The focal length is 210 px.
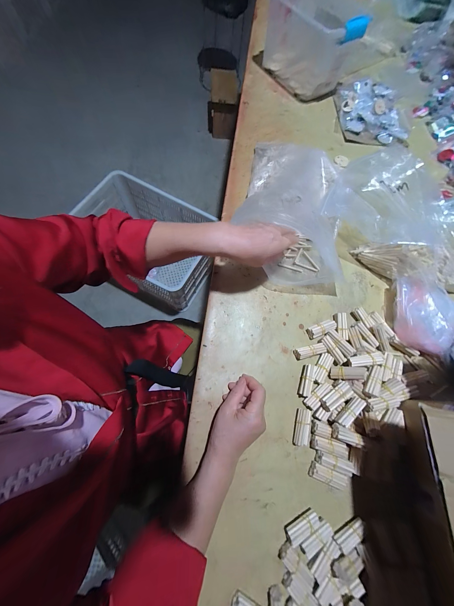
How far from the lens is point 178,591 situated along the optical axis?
0.777ft

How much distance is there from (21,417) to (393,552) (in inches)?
20.85

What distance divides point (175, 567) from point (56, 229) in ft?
1.428

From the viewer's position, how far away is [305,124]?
647 millimetres

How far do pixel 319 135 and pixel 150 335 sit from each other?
75.3 cm

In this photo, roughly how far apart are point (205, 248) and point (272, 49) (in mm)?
856

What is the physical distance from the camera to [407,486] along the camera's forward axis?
34.4 centimetres

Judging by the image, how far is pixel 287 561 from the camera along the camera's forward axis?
0.303 metres

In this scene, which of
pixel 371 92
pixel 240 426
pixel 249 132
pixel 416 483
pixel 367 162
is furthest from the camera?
pixel 371 92

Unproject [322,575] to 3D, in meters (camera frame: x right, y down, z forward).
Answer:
(0.136, 0.386, 0.304)

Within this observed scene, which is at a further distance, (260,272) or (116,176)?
(116,176)

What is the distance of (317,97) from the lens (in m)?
0.708

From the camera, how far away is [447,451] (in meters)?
0.232

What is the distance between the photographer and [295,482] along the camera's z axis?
34.8 centimetres

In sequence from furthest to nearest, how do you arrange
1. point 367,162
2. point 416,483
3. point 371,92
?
point 371,92 → point 367,162 → point 416,483

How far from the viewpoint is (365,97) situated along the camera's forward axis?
2.233ft

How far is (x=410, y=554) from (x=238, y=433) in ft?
1.065

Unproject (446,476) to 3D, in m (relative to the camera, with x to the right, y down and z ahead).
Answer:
(0.230, 0.181, 0.224)

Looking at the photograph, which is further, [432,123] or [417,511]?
[432,123]

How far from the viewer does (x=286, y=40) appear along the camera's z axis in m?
0.661

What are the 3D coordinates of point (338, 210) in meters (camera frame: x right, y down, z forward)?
(0.239, -0.198, 0.458)

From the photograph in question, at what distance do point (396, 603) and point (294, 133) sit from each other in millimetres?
978
